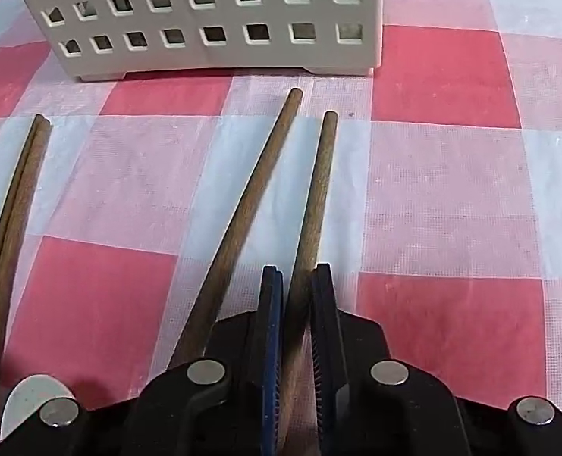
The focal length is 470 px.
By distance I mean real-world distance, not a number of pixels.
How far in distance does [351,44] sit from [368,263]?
0.258 ft

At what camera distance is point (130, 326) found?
0.138 meters

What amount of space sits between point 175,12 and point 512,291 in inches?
5.80

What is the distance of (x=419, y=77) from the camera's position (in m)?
0.169

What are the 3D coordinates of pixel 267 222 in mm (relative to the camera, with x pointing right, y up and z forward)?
(-4, 2, 148)

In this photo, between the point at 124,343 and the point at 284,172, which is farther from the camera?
the point at 284,172

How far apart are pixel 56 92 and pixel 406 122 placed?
159 millimetres

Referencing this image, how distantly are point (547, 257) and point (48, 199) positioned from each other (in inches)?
6.98

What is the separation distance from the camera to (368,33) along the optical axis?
0.497ft

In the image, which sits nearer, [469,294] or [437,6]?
[469,294]

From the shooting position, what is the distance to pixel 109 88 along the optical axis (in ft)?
0.631

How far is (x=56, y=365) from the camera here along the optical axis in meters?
0.134

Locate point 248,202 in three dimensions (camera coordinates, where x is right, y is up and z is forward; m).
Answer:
(-0.011, 0.008, 0.152)

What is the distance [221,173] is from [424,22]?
0.370 feet

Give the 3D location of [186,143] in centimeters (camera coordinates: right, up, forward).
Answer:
(-3.5, 3.1, 16.9)

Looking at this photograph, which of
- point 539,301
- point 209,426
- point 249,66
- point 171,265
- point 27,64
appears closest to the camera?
point 209,426

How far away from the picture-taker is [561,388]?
108 millimetres

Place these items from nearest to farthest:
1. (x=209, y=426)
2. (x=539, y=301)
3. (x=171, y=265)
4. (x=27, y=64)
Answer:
(x=209, y=426), (x=539, y=301), (x=171, y=265), (x=27, y=64)

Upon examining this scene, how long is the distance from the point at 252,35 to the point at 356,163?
62 mm

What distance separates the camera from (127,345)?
13.5 centimetres

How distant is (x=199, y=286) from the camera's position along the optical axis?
5.54 inches

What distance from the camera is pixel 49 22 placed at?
164mm

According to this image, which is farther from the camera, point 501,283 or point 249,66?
point 249,66
